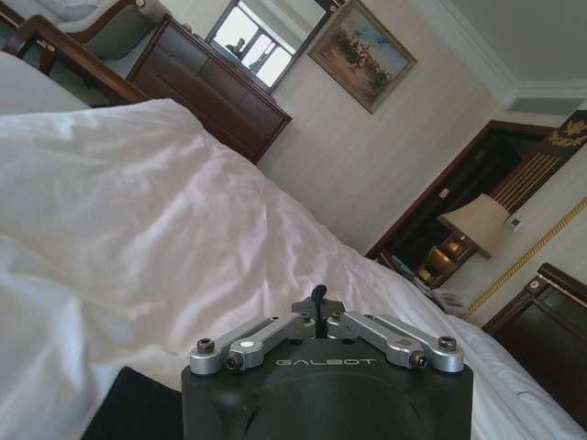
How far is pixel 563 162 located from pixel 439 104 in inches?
50.28

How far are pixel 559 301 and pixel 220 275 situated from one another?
2.065m

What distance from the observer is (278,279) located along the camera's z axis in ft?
2.368

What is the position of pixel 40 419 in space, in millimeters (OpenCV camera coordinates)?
(-172, 132, 244)

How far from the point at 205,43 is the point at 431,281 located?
2400 mm

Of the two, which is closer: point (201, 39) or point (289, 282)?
point (289, 282)

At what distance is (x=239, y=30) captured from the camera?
9.882 ft

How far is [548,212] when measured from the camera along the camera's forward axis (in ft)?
7.639

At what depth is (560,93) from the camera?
2.907 meters

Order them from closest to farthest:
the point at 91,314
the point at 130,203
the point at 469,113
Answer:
the point at 91,314 < the point at 130,203 < the point at 469,113

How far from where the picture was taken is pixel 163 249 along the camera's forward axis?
523 mm

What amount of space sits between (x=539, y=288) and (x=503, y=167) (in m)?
1.772

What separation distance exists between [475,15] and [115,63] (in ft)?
9.859

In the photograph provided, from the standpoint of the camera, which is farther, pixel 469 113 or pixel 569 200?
pixel 469 113

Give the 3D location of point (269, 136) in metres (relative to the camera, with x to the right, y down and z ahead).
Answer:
(-0.204, -0.712, 2.913)

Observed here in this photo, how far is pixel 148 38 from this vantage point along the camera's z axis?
9.385 ft

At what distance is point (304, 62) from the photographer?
3181 millimetres

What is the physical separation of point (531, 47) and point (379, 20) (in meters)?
1.223

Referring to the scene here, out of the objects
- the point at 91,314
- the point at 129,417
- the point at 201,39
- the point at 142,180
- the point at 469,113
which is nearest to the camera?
the point at 129,417

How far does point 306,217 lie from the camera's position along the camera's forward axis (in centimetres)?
145.5

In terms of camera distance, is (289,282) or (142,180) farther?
(289,282)

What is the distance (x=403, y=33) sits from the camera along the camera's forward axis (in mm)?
3168

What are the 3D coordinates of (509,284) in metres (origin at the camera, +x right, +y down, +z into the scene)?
(1.342, 0.375, 2.246)
